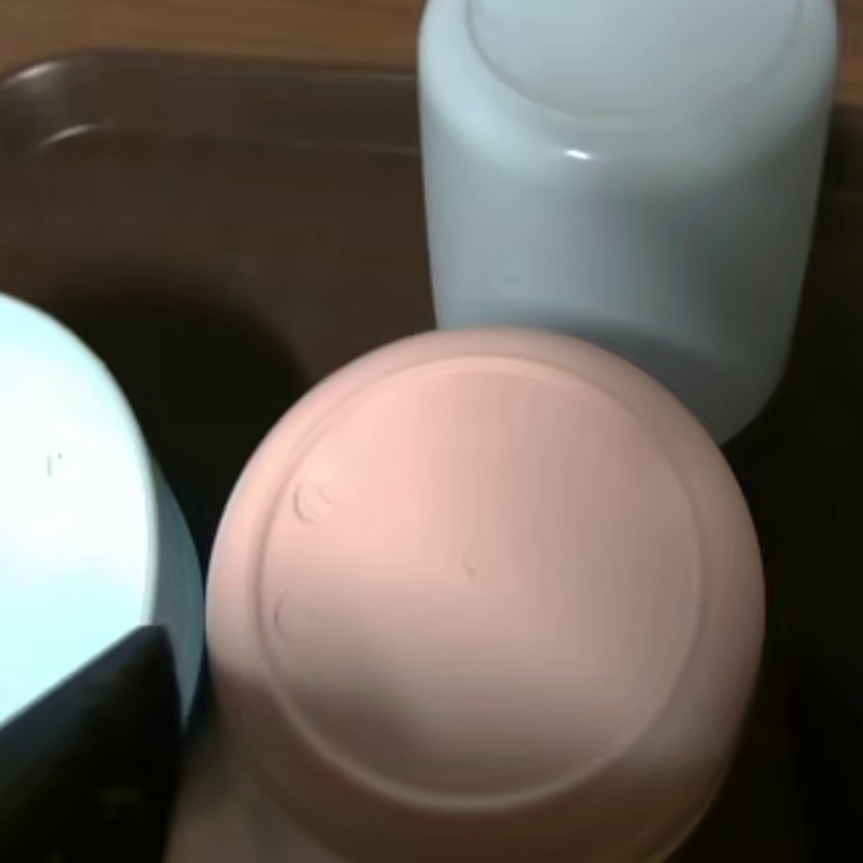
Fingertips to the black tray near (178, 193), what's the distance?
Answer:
0.168 meters, roughly.
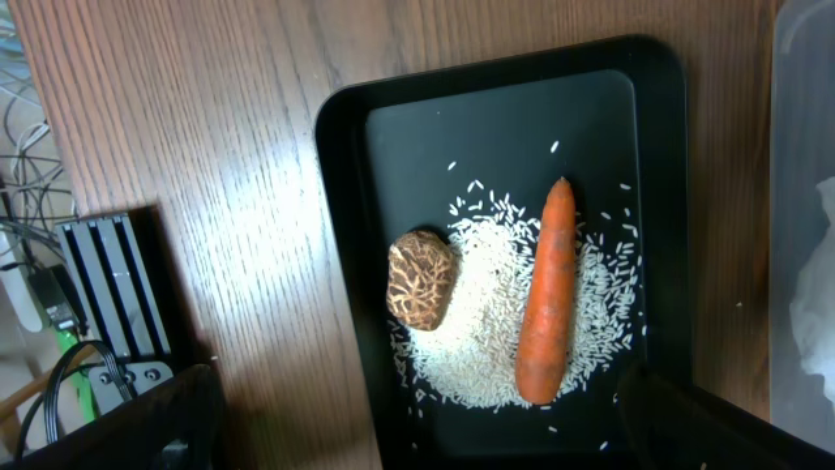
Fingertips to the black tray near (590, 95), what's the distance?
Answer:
0.205 meters, roughly.
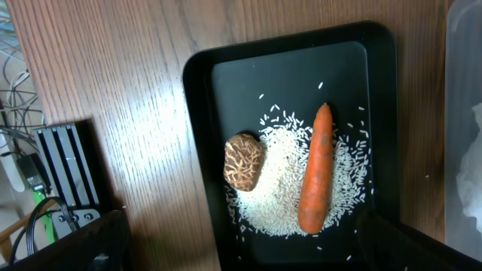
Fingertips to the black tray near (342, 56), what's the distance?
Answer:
0.207 meters, roughly.
